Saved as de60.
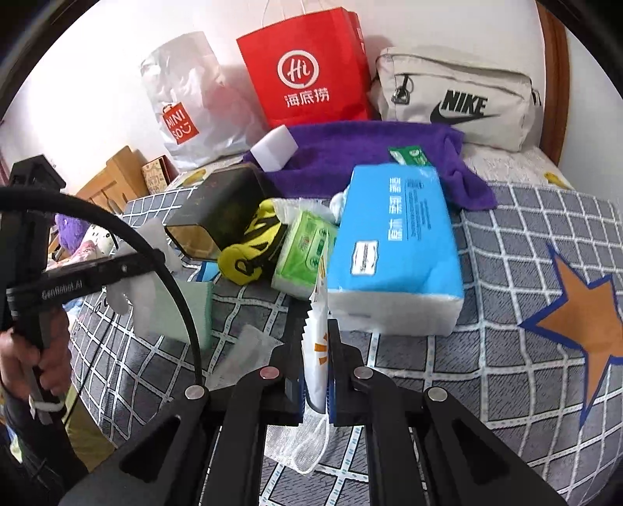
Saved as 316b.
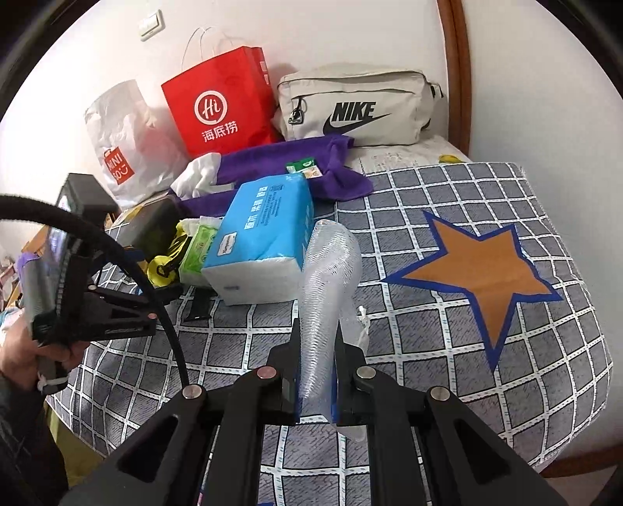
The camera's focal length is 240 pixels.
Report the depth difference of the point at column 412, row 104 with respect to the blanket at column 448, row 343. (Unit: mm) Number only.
238
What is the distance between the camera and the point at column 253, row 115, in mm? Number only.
436
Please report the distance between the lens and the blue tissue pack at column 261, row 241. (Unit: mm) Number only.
195
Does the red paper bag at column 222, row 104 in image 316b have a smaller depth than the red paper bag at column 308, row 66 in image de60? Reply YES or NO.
NO
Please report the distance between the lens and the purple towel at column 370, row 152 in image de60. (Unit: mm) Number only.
352
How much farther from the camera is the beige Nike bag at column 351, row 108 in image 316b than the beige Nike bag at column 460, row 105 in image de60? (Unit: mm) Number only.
111
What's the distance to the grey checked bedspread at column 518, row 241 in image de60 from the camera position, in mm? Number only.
188
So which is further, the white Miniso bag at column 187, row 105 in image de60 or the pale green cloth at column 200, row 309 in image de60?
white Miniso bag
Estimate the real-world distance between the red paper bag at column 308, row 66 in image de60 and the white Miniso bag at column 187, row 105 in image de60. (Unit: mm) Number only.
257
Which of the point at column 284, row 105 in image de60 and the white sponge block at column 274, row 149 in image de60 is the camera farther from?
point at column 284, row 105 in image de60
